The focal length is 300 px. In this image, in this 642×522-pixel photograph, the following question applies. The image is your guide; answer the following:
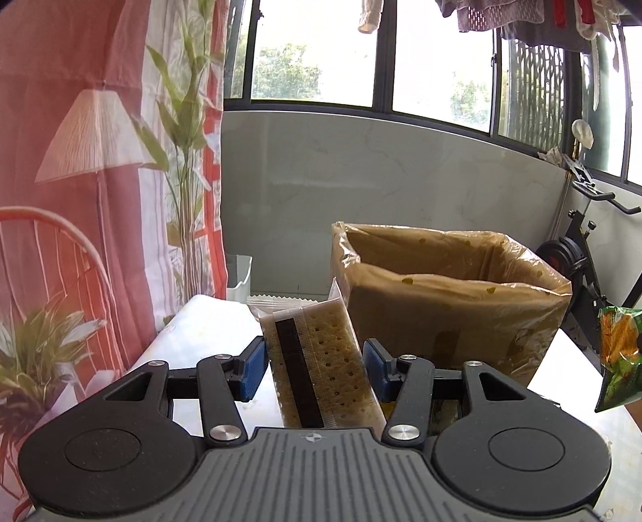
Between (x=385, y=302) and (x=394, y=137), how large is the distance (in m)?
1.363

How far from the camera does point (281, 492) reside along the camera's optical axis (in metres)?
0.042

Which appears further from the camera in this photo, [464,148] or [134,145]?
[464,148]

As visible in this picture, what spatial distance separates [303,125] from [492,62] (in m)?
1.297

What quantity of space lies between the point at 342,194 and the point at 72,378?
1.402 metres

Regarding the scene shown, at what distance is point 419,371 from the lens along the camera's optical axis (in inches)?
3.58

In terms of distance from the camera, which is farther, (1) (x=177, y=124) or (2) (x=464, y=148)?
(2) (x=464, y=148)

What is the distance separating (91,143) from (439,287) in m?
0.462

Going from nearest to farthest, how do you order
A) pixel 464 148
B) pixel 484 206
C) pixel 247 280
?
1. pixel 247 280
2. pixel 464 148
3. pixel 484 206

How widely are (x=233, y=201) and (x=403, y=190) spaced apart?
2.898 feet

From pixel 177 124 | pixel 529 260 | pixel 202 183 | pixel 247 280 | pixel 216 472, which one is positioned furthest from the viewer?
pixel 247 280

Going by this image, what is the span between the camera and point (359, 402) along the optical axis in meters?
0.124

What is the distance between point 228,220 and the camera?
1.524m

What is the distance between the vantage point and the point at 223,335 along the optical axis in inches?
20.49

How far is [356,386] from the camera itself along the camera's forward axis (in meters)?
0.127

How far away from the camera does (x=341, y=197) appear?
5.001 ft

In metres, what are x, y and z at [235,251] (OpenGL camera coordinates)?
(-0.461, 0.052, -1.592)

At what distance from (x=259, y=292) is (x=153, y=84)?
1.391m

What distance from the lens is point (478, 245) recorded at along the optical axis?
462 millimetres

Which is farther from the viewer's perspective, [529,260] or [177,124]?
[177,124]

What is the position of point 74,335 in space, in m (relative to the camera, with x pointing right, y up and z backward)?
(-0.338, -0.099, -0.303)

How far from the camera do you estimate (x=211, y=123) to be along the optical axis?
0.693 m

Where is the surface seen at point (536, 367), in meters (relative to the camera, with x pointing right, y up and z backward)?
(0.302, -0.144, -0.325)
